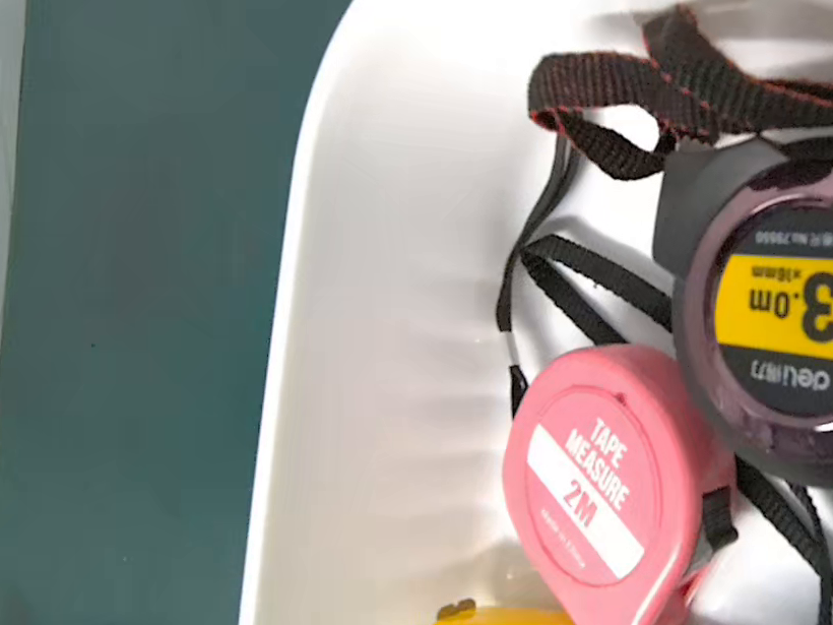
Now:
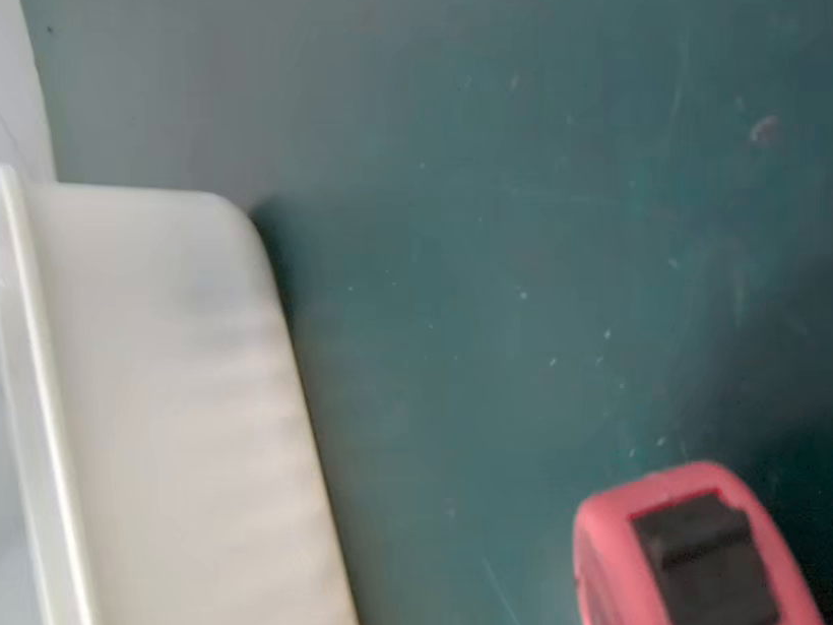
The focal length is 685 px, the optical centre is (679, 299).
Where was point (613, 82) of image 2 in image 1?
hidden
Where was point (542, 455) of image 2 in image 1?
hidden
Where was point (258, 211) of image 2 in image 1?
hidden
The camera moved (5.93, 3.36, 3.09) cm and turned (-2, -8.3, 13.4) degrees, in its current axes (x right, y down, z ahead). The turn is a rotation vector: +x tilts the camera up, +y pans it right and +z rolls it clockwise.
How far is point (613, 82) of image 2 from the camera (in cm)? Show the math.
Match in image 1: hidden, so can't triangulate
Depth by eye ≈ 12.4 cm
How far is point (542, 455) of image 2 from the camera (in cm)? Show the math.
Match in image 1: hidden, so can't triangulate
Depth by eye ≈ 14.9 cm
